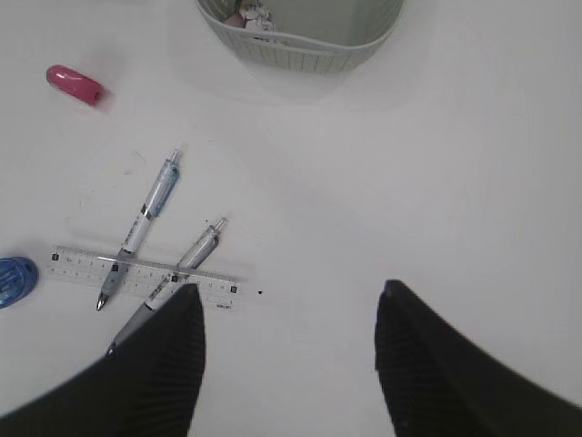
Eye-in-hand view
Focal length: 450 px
[request] With respect to the ruler at pixel (74, 266), is the basket at pixel (344, 25) on the right or the left as seen in the photo?
[reply] right
[request] On the screen, which way vertically is the ruler at pixel (74, 266) from the basket at pixel (344, 25)? Up or down?
[reply] down
